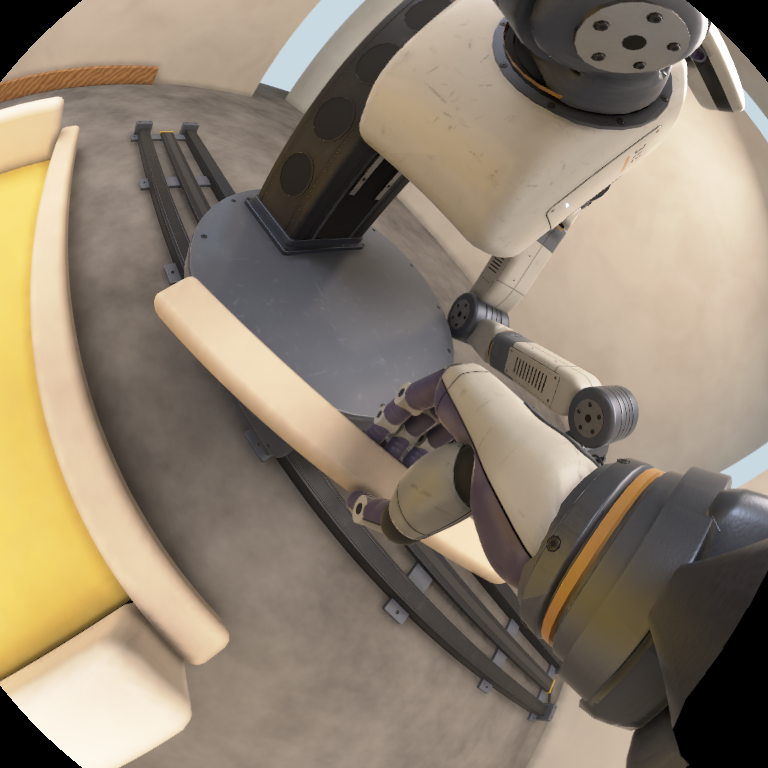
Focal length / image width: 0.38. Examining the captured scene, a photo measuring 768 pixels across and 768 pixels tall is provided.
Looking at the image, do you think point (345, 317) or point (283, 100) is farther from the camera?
point (283, 100)

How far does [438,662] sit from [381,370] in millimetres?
645

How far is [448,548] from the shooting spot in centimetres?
18.9

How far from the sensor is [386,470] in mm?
188

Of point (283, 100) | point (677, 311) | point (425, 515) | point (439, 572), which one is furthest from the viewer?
point (283, 100)

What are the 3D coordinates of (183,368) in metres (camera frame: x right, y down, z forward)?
(-0.356, -0.028, 0.439)

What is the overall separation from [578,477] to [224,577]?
1.549 ft

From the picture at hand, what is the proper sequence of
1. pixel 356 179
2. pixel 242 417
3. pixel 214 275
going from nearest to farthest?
pixel 214 275
pixel 356 179
pixel 242 417

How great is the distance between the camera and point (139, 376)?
37.6cm

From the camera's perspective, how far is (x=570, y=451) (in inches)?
2.82

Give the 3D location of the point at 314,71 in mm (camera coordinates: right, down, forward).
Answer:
(-620, -2787, 1499)

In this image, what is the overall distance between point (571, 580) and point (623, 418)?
28.8 cm

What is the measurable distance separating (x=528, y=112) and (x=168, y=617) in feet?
1.813

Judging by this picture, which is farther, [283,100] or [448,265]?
[283,100]

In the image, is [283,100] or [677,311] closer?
[677,311]

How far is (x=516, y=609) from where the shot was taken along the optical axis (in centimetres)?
59.1

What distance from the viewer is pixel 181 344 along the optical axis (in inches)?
17.82

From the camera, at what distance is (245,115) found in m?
1.102

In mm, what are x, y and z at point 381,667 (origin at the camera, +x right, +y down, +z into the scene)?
(-5, 535, 372)

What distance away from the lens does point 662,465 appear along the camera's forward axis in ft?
4.120

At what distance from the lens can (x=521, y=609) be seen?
54 millimetres

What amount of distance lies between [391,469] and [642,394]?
72.87 inches

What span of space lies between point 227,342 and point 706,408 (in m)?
2.201
